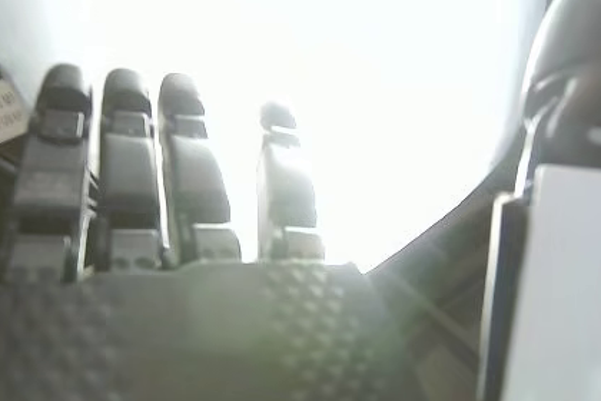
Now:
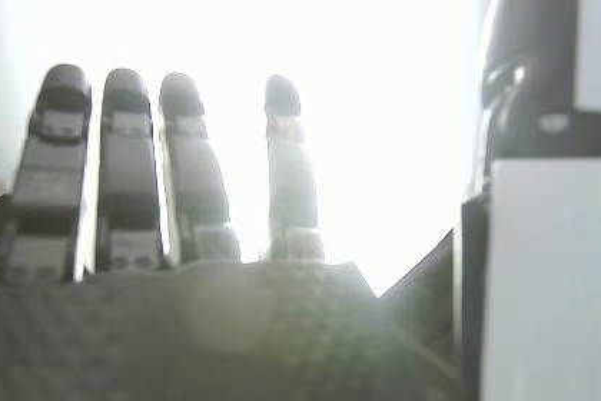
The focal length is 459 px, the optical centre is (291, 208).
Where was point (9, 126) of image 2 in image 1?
[35, 46]
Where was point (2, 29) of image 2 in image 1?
out of view
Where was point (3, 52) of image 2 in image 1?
out of view
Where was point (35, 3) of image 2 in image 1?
out of view
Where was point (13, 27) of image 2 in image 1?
out of view
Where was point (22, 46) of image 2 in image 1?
out of view
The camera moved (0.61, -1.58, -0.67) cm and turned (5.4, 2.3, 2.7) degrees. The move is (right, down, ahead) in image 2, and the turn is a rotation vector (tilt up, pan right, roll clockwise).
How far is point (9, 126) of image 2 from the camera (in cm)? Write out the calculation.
Same point in image 1: (35, 46)
Lens distortion: too large to triangulate
Depth by eye ≈ 30.6 cm
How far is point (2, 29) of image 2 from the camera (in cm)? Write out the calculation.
Same point in image 1: out of view, so can't triangulate
Depth by eye ≈ 27.8 cm
